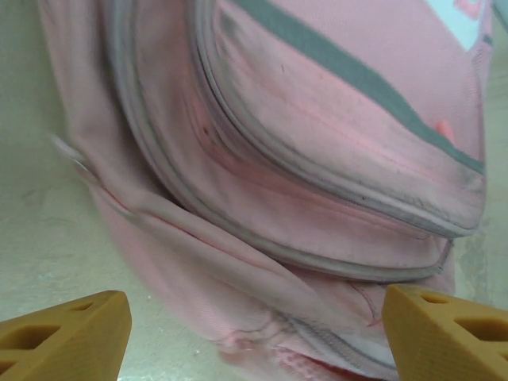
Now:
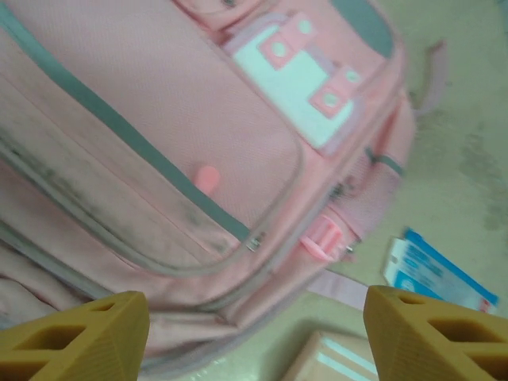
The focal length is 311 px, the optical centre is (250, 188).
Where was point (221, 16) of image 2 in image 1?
out of view
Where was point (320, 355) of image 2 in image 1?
out of view
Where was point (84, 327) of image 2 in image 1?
on the gripper
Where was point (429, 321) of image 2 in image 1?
on the gripper
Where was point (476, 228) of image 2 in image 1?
hidden
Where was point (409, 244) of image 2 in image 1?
hidden
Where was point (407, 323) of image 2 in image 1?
on the gripper
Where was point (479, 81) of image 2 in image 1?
[496, 175]
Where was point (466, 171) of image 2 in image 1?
[463, 266]
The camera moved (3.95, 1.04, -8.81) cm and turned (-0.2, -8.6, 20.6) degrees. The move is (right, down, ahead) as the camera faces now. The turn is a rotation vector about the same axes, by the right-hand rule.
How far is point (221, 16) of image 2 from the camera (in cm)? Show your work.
Match in image 1: out of view, so can't triangulate
Depth by eye ≈ 24.1 cm
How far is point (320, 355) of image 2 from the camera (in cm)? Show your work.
Match in image 1: out of view, so can't triangulate
Depth by eye ≈ 26.2 cm
